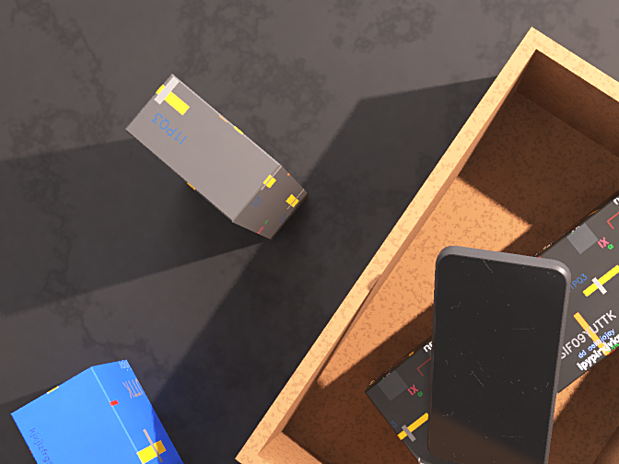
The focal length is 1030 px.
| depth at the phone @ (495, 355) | 56.3 centimetres |
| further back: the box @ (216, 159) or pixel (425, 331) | Pixel (425, 331) |
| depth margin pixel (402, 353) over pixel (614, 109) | 10.1 centimetres |
